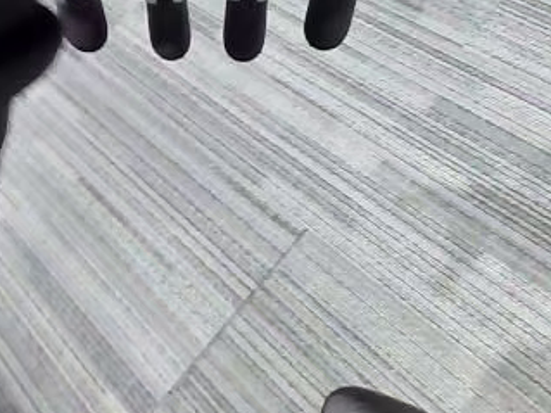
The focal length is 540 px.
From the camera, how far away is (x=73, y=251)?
661 millimetres

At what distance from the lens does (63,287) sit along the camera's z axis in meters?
0.646

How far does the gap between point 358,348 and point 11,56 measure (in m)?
0.528

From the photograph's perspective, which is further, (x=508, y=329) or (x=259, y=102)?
(x=259, y=102)

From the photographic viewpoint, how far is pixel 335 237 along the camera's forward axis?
595 millimetres

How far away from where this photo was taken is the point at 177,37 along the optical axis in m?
0.212

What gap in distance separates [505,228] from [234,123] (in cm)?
32.8

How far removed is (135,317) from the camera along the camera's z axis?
0.612 metres

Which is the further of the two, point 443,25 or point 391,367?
point 443,25

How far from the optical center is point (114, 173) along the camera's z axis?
690mm

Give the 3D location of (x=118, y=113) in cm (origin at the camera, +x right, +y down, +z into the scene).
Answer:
(-21.8, -12.9, 72.6)

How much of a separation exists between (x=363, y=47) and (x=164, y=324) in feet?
1.342

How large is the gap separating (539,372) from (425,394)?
10.1cm

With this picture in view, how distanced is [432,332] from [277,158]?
0.252m

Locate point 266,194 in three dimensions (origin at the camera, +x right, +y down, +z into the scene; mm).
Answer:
(-11, -15, 629)

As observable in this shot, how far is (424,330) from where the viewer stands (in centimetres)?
54.7

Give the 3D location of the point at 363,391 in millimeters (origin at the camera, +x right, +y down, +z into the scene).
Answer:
(81, 172, 528)

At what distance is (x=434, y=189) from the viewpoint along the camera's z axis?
1.940 ft

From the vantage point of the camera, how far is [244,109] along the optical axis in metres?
0.678

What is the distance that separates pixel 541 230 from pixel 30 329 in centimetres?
57.1
